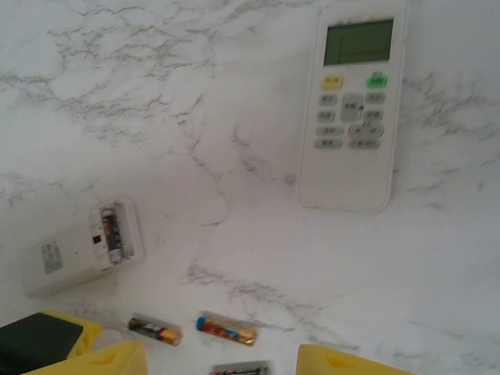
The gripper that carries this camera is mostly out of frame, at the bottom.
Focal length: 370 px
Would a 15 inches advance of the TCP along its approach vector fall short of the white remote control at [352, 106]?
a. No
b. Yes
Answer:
a
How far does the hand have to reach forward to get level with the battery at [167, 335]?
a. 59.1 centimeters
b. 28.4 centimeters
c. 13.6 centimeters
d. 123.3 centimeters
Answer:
c
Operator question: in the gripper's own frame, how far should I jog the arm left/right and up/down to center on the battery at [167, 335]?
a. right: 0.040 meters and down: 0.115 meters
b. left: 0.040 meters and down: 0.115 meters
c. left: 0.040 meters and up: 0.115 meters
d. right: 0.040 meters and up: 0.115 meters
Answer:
b
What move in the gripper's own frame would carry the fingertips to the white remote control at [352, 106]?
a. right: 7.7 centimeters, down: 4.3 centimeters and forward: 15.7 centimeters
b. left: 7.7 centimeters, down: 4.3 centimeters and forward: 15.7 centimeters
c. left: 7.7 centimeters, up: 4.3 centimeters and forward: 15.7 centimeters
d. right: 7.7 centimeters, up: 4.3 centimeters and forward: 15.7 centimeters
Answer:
d
